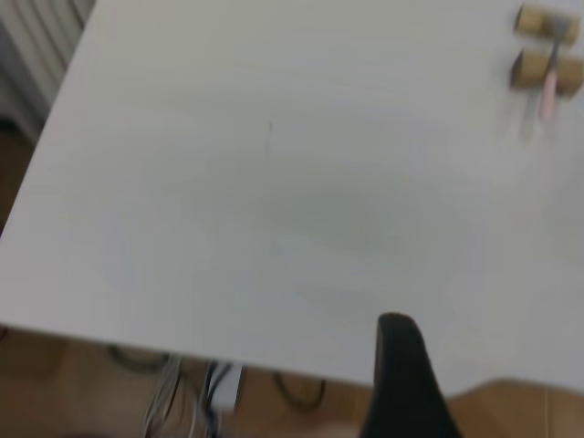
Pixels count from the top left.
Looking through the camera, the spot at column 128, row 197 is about 525 millimeters away.
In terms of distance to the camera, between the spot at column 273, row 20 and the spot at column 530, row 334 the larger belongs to the spot at column 273, row 20.
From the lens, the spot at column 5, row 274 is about 498 millimeters away.
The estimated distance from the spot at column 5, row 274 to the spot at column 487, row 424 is 1109 millimeters.
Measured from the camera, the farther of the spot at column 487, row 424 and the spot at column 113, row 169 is the spot at column 487, row 424.
